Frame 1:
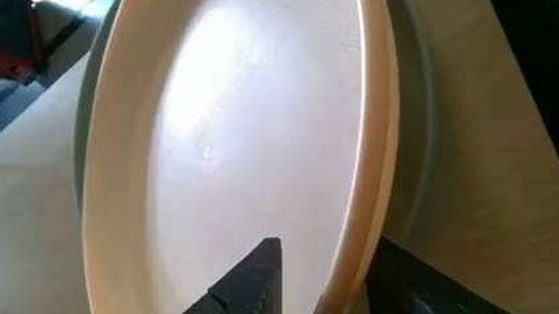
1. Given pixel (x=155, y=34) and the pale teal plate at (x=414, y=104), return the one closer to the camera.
The pale teal plate at (x=414, y=104).
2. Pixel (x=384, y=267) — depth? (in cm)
8.5 cm.
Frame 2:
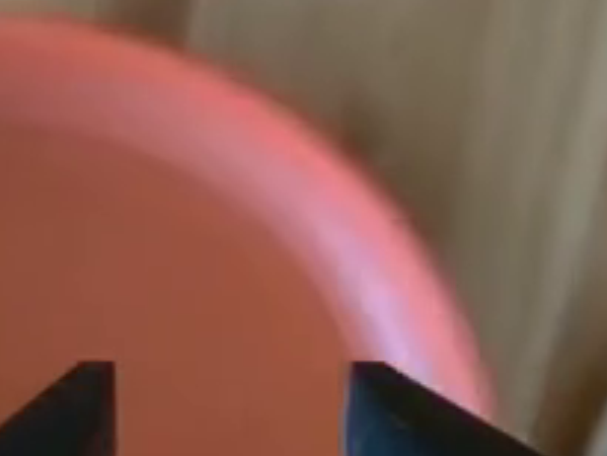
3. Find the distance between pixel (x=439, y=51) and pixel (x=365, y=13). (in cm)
1.7 cm.
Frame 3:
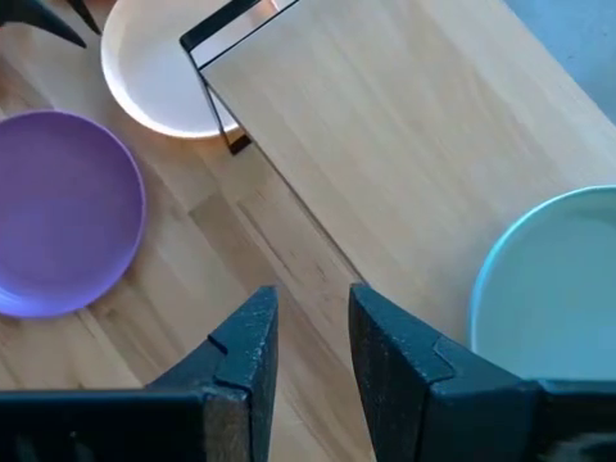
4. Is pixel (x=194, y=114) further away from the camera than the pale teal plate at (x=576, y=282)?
Yes.
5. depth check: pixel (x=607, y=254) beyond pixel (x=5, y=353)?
No.
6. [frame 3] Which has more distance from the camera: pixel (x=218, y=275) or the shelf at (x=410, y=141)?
Pixel (x=218, y=275).
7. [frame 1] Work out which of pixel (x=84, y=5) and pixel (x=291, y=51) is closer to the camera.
Pixel (x=291, y=51).
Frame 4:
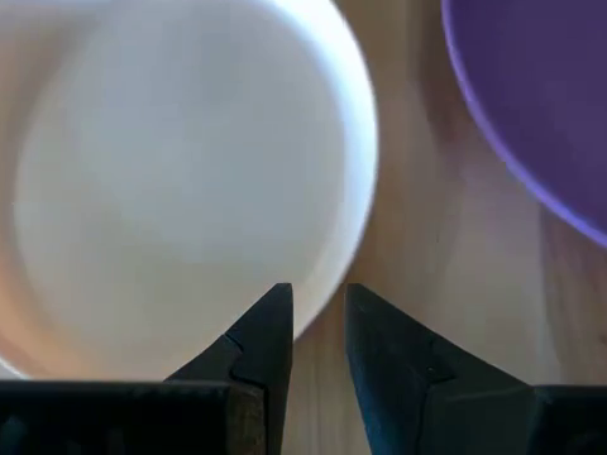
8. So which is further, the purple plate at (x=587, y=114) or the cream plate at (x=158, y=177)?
The cream plate.
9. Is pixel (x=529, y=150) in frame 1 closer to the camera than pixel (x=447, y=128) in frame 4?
Yes.
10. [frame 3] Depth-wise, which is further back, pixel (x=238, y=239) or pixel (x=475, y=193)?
Pixel (x=238, y=239).
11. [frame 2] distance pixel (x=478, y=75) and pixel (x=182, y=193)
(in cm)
6.6 cm.
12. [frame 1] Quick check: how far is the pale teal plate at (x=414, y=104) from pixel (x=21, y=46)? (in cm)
262.2 cm.
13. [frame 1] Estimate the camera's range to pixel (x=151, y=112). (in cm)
20.9 cm.
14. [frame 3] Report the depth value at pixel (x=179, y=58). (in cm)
42.4 cm.
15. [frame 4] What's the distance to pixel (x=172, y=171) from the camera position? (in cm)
17.2 cm.
